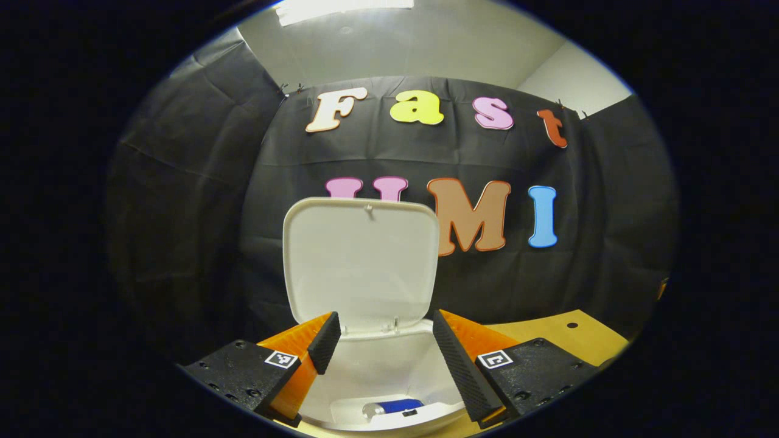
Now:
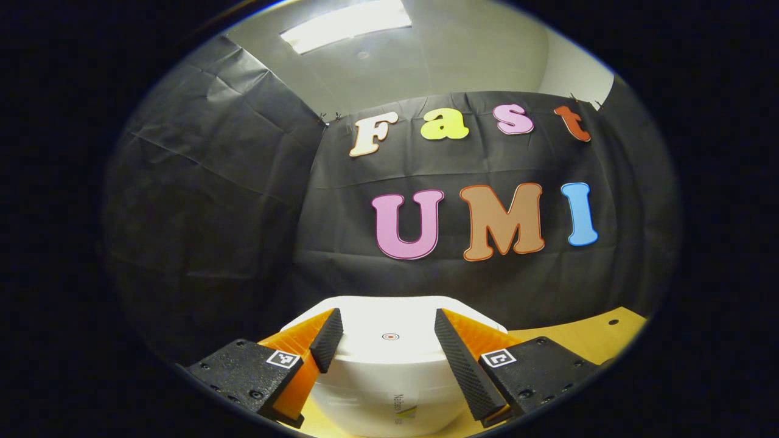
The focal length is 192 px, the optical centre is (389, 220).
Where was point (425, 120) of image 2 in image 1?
[396, 100]
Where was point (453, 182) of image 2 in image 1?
[419, 170]
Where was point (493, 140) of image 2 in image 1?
[468, 131]
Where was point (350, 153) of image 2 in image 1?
[307, 128]
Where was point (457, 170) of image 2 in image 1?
[424, 158]
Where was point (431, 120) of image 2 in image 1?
[404, 100]
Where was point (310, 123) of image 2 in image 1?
[268, 93]
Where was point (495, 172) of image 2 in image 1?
[464, 165]
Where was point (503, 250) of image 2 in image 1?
[464, 247]
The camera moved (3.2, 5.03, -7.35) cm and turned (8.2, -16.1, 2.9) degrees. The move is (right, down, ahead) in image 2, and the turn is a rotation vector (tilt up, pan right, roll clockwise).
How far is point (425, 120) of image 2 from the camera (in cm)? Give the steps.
In image 1: (396, 100)
Lens distortion: too large to triangulate
Depth ≈ 79.6 cm
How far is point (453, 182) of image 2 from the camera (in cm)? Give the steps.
In image 1: (419, 170)
Lens distortion: too large to triangulate
Depth ≈ 69.4 cm
